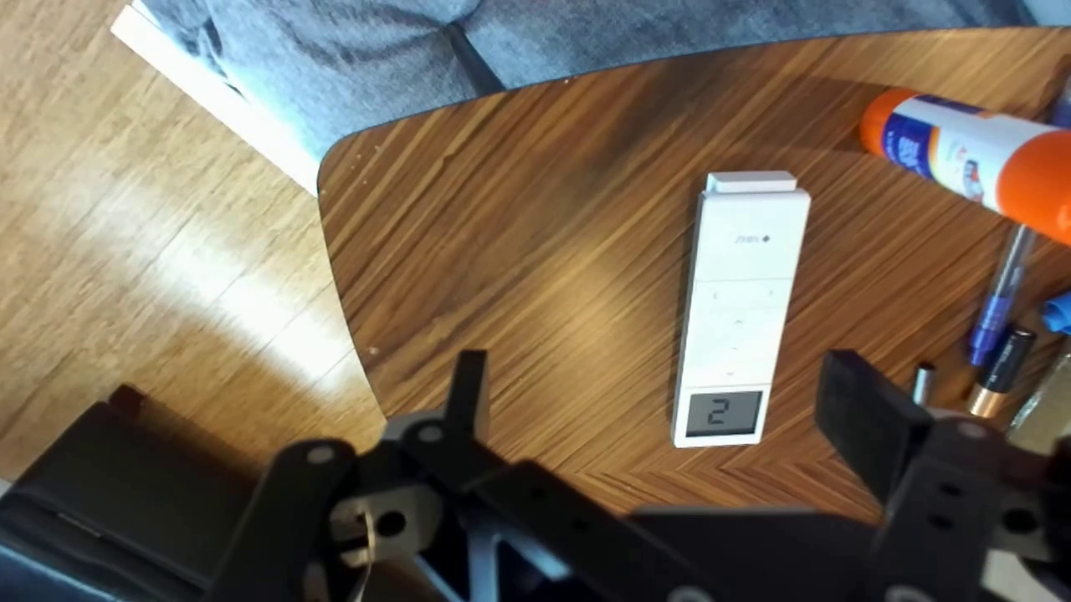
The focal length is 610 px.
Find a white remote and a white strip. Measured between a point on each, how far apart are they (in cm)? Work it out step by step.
White remote: at (736, 326), depth ≈ 27.5 cm
White strip: at (751, 181), depth ≈ 24.7 cm
Difference across the image ≈ 5.9 cm
Depth difference = 27.5 - 24.7 = 2.8 cm
Straight-line distance = √(difference across the image² + depth difference²) = √(5.9² + 2.8²) = 6.5 cm
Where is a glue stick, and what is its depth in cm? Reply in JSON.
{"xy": [962, 158], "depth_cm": 19.0}
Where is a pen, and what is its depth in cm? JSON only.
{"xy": [993, 322], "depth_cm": 28.5}
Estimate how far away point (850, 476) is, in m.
0.336
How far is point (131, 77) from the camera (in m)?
1.110
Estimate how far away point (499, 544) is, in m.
0.093
